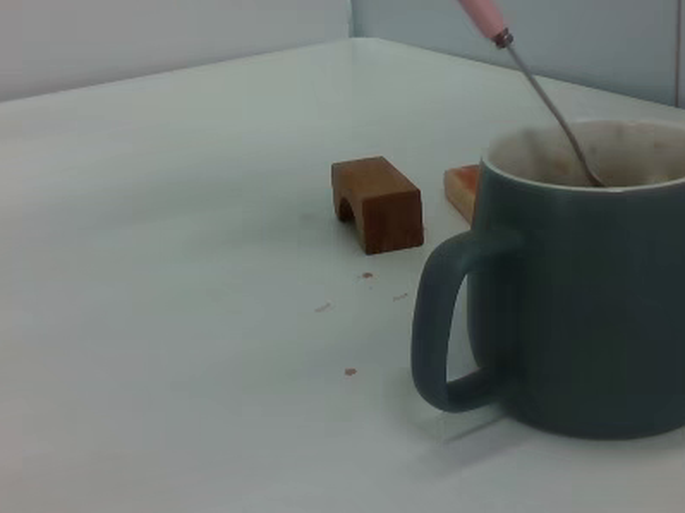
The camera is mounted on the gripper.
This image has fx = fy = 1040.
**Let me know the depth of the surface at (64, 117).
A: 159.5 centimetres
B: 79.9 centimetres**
B: 79.9 centimetres

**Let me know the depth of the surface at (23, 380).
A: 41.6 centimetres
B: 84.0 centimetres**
A: 41.6 centimetres

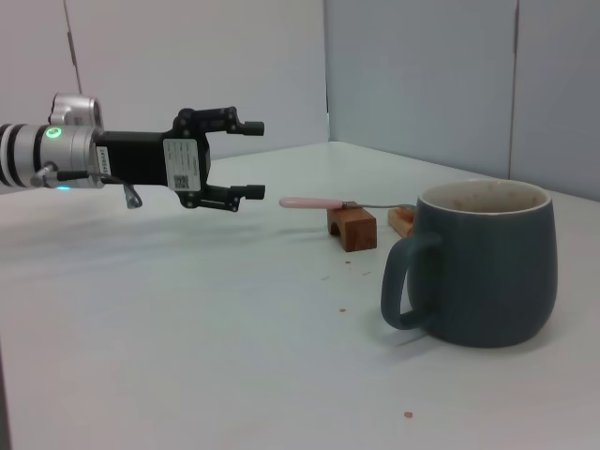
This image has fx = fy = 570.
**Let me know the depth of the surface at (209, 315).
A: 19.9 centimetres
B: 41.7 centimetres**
B: 41.7 centimetres

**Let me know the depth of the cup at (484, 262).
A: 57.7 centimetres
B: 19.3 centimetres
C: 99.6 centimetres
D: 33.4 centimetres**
D: 33.4 centimetres

